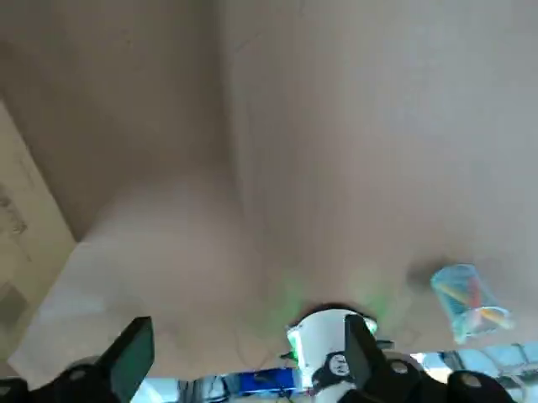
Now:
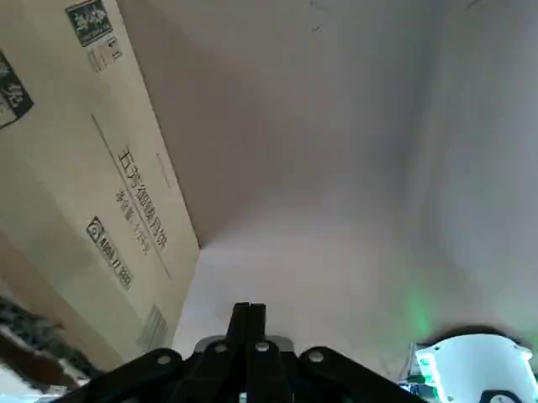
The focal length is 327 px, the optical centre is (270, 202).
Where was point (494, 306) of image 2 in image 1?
[338, 282]
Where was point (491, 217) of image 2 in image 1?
[307, 203]
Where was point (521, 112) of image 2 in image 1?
[298, 122]
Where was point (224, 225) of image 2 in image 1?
[96, 218]
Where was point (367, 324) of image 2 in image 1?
[243, 307]
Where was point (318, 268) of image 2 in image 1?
[185, 255]
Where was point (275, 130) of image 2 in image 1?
[120, 135]
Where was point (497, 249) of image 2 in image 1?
[322, 231]
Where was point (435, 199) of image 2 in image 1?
[261, 190]
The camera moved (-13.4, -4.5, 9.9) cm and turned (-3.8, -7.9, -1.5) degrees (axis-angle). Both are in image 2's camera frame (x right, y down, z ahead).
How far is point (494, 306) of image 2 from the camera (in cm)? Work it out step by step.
Same point in image 1: (338, 282)
Lens distortion: small
Corrected for the turn = (338, 282) rotated by (3.8, 7.9, 1.5) degrees = (383, 264)
Disparity in x = 383 - 494 = -111 px
Pixels from centre = 383 - 270 = 113 px
Depth = (focal length * move right - pixels from centre * move ahead) / disparity = (327 * (-13.4) - 113 * 9.9) / (-111) = (-4381.8 - 1118.7) / (-111) = -5500.5 / (-111) = 49.6 cm
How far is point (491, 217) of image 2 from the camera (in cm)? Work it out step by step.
Same point in image 1: (307, 203)
Lens distortion: small
Corrected for the turn = (307, 203) rotated by (3.8, 7.9, 1.5) degrees = (354, 183)
Disparity in x = 354 - 491 = -137 px
Pixels from centre = 354 - 270 = 84 px
Depth = (focal length * move right - pixels from centre * move ahead) / disparity = (327 * (-13.4) - 84 * 9.9) / (-137) = (-4381.8 - 831.6) / (-137) = -5213.4 / (-137) = 38.1 cm
